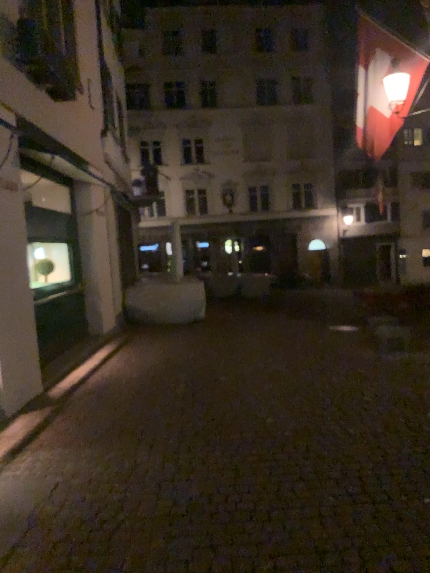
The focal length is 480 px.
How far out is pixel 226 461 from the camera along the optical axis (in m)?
3.48

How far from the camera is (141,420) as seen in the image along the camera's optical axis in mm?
4367

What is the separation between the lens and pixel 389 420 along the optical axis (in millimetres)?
4145

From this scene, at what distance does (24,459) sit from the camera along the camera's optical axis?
3594mm

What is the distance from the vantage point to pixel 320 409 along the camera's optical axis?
14.7ft

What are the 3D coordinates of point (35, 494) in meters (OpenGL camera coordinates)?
(-1.12, -1.35, -3.06)

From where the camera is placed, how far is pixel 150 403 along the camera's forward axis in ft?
16.0

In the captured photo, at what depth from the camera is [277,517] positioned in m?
2.71

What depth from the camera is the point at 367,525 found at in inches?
101

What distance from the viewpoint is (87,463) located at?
3.50 m

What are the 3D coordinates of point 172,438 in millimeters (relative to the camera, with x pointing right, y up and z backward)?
(-338, -1290, -3941)

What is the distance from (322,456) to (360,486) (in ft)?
1.53

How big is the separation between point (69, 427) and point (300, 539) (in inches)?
94.4

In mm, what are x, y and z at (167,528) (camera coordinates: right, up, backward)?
(-254, -1366, -2668)
